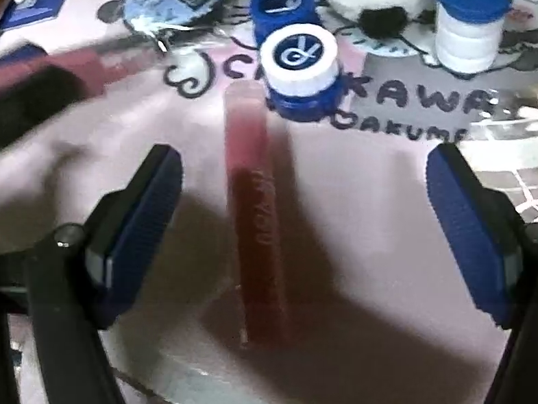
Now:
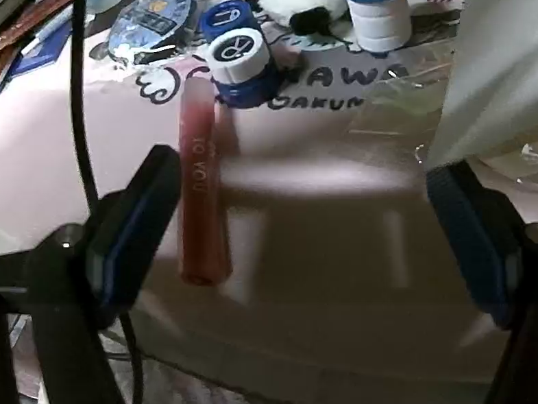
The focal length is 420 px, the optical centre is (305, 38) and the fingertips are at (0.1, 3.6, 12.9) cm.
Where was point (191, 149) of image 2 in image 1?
[248, 182]
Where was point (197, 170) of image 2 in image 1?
[258, 214]
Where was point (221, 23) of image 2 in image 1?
[276, 11]
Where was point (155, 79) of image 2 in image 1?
[183, 64]
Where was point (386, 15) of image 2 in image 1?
[482, 36]
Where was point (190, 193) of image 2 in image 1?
[251, 245]
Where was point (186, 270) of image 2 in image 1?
[246, 341]
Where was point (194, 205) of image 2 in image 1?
[258, 261]
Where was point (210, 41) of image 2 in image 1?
[262, 33]
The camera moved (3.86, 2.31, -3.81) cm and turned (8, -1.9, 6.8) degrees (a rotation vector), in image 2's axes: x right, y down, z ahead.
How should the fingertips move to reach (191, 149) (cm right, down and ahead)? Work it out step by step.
Same point in image 1: (248, 182)
Lens distortion: small
Without the rotation = (248, 182) rotated by (-8, 1.9, -6.8) degrees = (281, 256)
Shift in y = 256 − 149 = 107 px
Pixels from centre = 256 − 38 = 218 px
Depth = (focal length × move down − pixels from centre × move ahead) ÷ shift = (420 × 2.31 − 218 × (-3.81)) ÷ 107 = (970.2 − (-830.58)) ÷ 107 = 1800.78 ÷ 107 = 16.8 cm
Right of the camera ≈ -4.8 cm
Down from the camera ≈ 4.7 cm
Offset = (right, down, depth) − fingertips = (-4.8, 4.7, 16.8) − (0.1, 3.6, 12.9) = (-4.9, 1.1, 3.9) cm
Would the fingertips close on that exact spot? no
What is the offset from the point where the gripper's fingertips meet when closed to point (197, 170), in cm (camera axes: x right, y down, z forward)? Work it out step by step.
Same point in image 1: (258, 214)
Lens distortion: significant, but it mostly cancels in the depth
Without the rotation = (258, 214) rotated by (-8, 1.9, -6.8) degrees = (295, 291)
Shift in y = 291 − 170 = 121 px
Pixels from centre = 291 − 38 = 253 px
Depth = (focal length × move down − pixels from centre × move ahead) ÷ shift = (420 × 2.31 − 253 × (-3.81)) ÷ 121 = (970.2 − (-963.93)) ÷ 121 = 1934.13 ÷ 121 = 16.0 cm
Right of the camera ≈ -4.4 cm
Down from the camera ≈ 5.3 cm
Offset = (right, down, depth) − fingertips = (-4.4, 5.3, 16.0) − (0.1, 3.6, 12.9) = (-4.5, 1.7, 3.1) cm
Would the fingertips close on that exact spot? no
